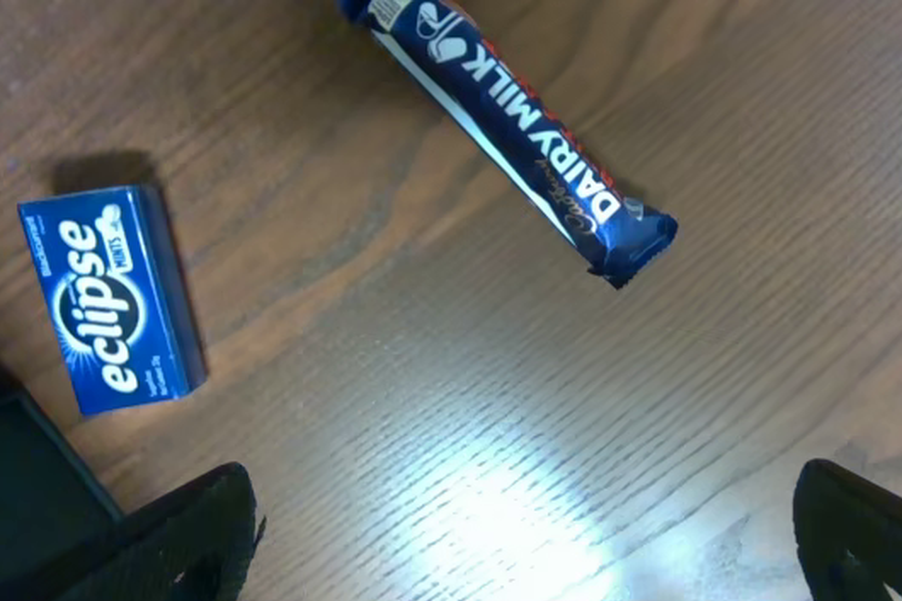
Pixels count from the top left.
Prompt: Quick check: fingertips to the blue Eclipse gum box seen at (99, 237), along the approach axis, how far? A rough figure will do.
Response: Roughly 11cm.

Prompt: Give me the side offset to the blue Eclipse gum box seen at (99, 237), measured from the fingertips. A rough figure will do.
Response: It comes to 14cm left.

